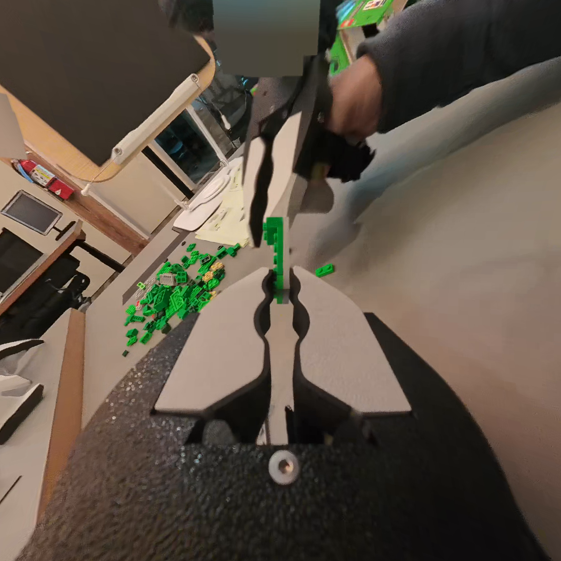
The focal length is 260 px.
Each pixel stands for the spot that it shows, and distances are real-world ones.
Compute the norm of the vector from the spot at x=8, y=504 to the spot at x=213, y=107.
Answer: approx. 150.4 inches
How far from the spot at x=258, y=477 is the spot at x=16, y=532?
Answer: approx. 12.3 inches
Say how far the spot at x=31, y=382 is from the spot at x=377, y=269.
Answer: approx. 21.6 inches
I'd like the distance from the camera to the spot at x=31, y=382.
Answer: approx. 16.2 inches
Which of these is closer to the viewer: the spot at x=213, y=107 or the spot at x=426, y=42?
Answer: the spot at x=426, y=42
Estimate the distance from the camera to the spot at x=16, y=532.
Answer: approx. 8.1 inches
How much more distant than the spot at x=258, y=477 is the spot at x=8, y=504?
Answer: approx. 7.5 inches
